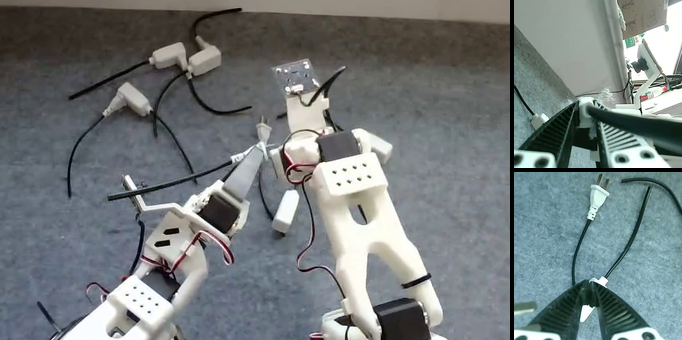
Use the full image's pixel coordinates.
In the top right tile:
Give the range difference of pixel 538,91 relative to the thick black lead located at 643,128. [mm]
Relative to the camera, pixel 538,91 is deeper than the thick black lead located at 643,128 by 314 millimetres.
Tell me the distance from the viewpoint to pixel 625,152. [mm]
The camera's distance to pixel 625,152 comes out to 74 millimetres.
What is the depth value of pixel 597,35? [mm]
Along the camera's viewing axis, pixel 597,35 is 518 millimetres out.
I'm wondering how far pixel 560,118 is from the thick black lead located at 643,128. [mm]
The real-world distance between the thick black lead located at 643,128 and pixel 560,118 is approximately 56 millimetres.
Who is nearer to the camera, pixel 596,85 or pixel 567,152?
Comparing pixel 596,85 and pixel 567,152, the smaller distance from the camera belongs to pixel 567,152.
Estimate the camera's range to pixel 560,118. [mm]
Pixel 560,118 lies at roughly 107 millimetres from the camera.
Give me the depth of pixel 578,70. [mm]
From the viewpoint of this photo, pixel 578,70 is 614 millimetres away.
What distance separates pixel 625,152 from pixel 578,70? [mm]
The straight-line distance between pixel 625,152 and pixel 578,70 is 553 millimetres.
